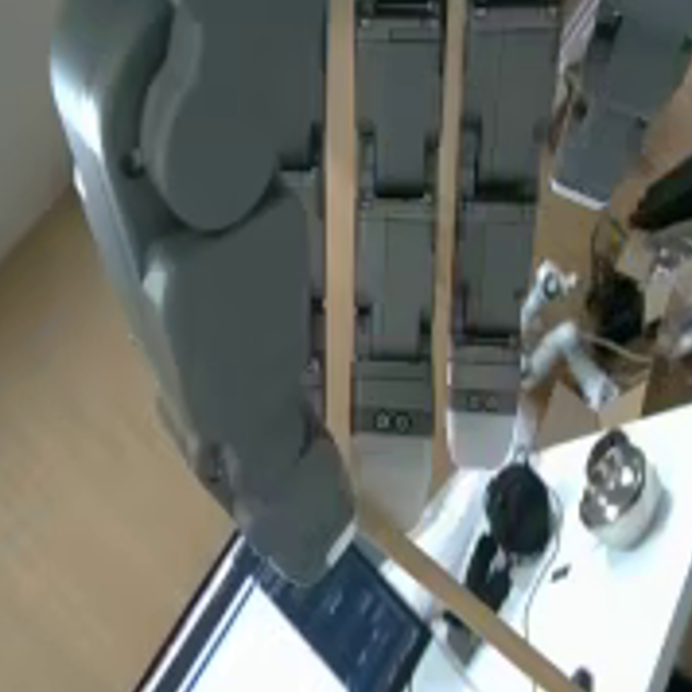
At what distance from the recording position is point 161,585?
2351 millimetres

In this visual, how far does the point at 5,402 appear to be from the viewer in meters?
2.35

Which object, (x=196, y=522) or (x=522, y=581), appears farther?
(x=196, y=522)

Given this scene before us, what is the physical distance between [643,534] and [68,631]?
7.613 ft

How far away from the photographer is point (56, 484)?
2.33 metres

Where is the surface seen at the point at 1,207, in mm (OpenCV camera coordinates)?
(-1398, -425, 2200)

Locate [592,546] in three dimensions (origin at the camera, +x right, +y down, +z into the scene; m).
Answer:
(0.353, 0.216, 0.749)

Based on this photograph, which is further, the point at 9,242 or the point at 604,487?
the point at 9,242

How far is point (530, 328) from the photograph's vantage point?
2.68m

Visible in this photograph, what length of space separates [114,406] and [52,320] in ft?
1.32

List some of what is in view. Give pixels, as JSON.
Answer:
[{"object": "thin tan chopstick", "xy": [507, 643]}]

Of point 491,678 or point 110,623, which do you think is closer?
point 491,678

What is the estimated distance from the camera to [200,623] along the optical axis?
33.49 inches

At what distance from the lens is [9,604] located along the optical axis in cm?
223.6

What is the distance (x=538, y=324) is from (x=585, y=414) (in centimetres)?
68.2

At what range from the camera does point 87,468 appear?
2366 millimetres

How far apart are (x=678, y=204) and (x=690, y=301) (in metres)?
0.39

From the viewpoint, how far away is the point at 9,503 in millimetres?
2289
